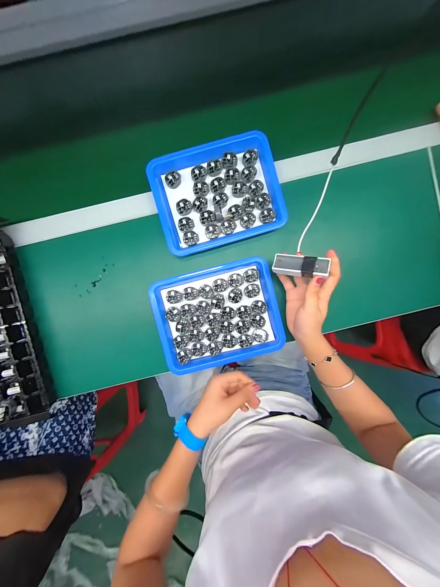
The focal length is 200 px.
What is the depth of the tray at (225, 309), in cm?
37.9
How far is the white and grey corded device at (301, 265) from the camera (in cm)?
30.7
